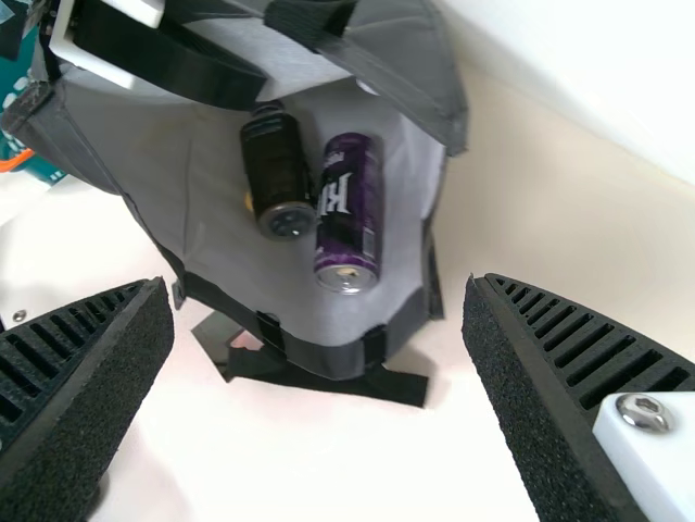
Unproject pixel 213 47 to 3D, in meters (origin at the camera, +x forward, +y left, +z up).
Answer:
(0.218, 0.069, 0.109)

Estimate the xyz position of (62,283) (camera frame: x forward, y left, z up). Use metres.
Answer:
(0.482, 0.326, -0.026)

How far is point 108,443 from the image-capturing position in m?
0.082

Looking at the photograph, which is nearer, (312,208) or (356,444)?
(356,444)

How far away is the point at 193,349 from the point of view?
0.414 meters

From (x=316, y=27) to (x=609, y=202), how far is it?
33.1 cm

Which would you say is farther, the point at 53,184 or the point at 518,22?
the point at 53,184

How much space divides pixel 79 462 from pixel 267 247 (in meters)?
0.332

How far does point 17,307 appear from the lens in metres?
0.481

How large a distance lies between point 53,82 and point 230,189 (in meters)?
0.197

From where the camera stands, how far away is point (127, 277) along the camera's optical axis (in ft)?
1.533

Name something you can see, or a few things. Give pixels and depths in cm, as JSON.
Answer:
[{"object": "bag", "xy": [320, 355], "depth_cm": 37.3}]

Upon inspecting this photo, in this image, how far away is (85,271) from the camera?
19.01 inches

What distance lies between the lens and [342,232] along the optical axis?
0.367 meters

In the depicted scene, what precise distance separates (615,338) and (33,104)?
273 millimetres

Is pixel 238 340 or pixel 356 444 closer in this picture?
pixel 356 444

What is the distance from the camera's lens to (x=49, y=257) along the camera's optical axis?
50.2 centimetres

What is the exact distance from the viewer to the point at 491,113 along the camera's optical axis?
466mm
